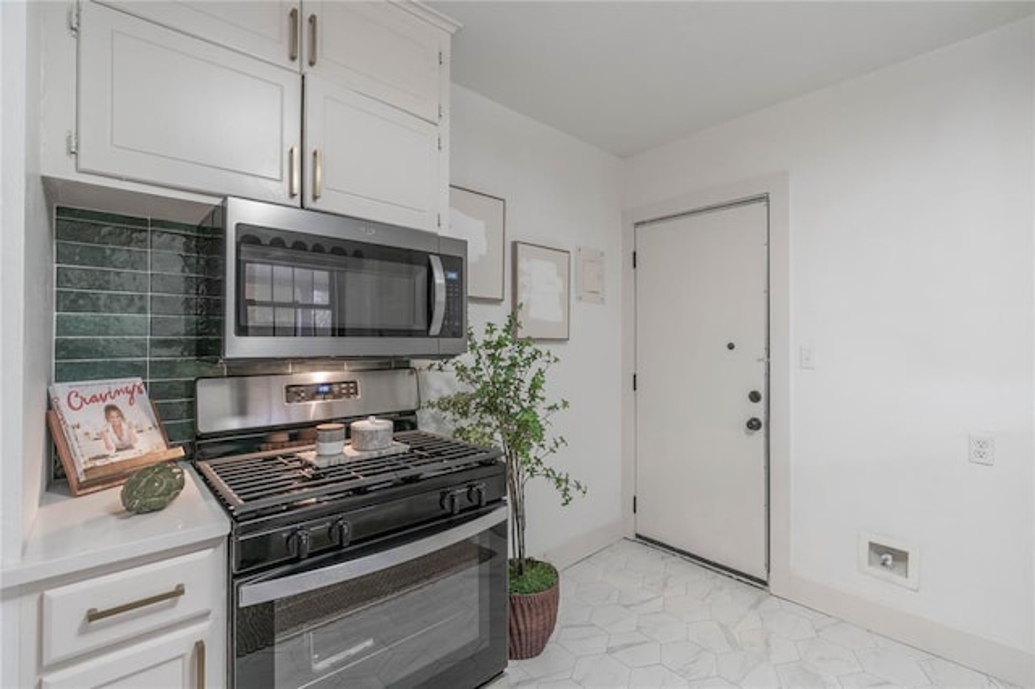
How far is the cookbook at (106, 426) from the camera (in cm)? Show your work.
Opposite edges: (78, 483), (179, 447)
Real size ≈ 29.3 cm
Size in the image = √((179 - 78)² + (483 - 447)²) = 107 px
Focal length ≈ 490 px
Distance = focal length × real size / size in the image = 490 × 29.3 / 107 = 134.2 cm
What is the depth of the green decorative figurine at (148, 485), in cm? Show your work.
Opposite edges: (121, 488), (184, 488)
Real size ≈ 14.6 cm
Size in the image = 184 - 121 = 63 px
Distance = focal length × real size / size in the image = 490 × 14.6 / 63 = 113.6 cm
